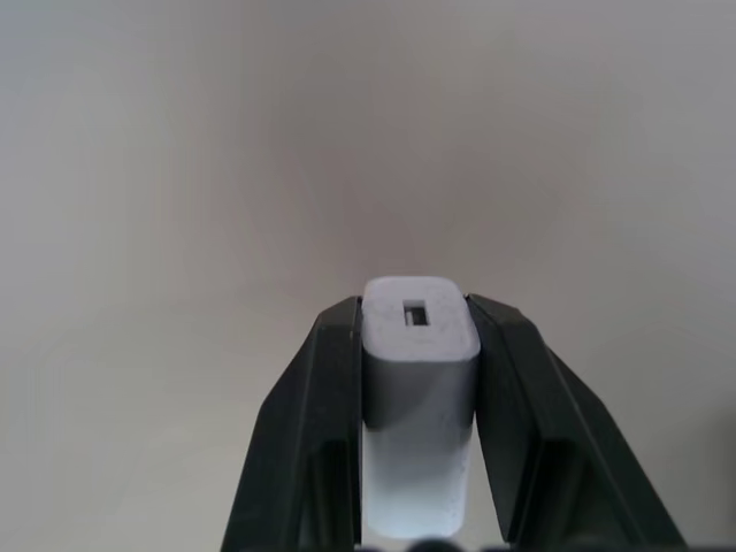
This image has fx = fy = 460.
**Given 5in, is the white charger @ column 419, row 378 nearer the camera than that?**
Yes.

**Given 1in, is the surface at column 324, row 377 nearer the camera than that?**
No.

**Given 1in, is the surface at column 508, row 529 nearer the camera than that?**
No.

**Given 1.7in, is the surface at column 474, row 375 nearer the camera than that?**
No.

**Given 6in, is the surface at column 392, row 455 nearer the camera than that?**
Yes.

